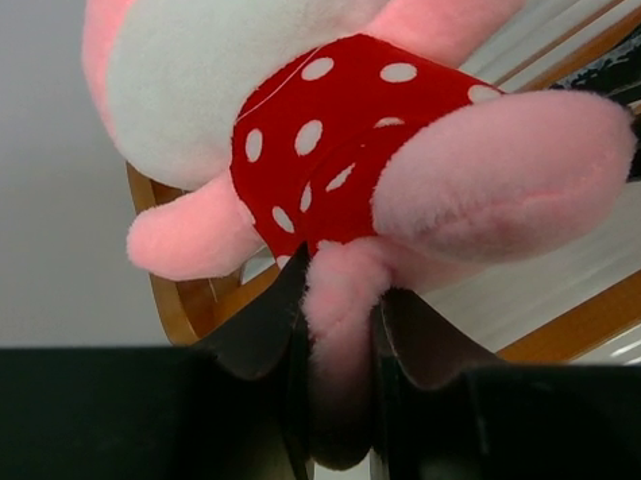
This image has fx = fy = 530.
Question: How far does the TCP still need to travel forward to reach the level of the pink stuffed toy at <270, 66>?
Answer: 2.9 cm

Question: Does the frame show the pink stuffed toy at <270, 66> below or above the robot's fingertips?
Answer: above

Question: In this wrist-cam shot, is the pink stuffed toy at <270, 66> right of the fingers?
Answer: no

